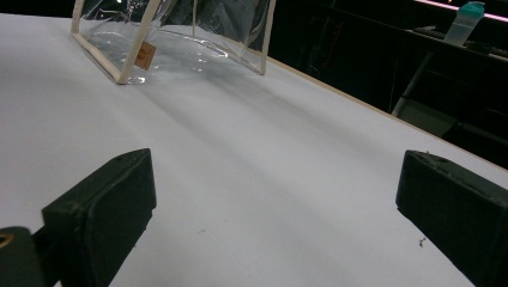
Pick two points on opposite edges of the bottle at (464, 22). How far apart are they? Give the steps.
True span ≈ 7.6 cm
Opposite edges: (456, 16), (472, 28)
Apparent span = sqrt((472 - 456)^2 + (28 - 16)^2) = 20 px
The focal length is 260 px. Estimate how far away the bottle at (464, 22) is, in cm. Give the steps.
Distance from the camera = focal length * true span / apparent span = 260 * 7.6 / 20 = 98.8 cm
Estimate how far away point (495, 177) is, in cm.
33.2
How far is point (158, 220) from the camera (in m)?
0.17
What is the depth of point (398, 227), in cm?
21.5
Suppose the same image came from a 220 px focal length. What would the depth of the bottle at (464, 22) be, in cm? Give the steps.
Distance from the camera = focal length * true span / apparent span = 220 * 7.6 / 20 = 83.6 cm
